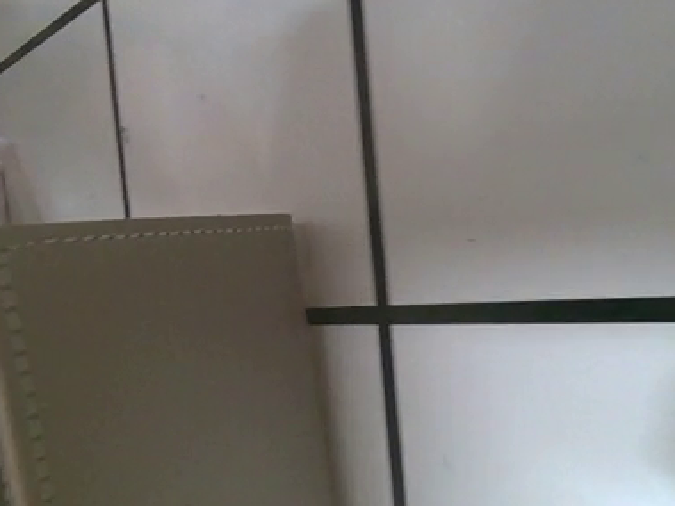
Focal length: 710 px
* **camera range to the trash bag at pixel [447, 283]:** no trash bag in view
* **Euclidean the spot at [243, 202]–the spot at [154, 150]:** 4.3 cm
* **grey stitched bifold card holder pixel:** [139, 428]
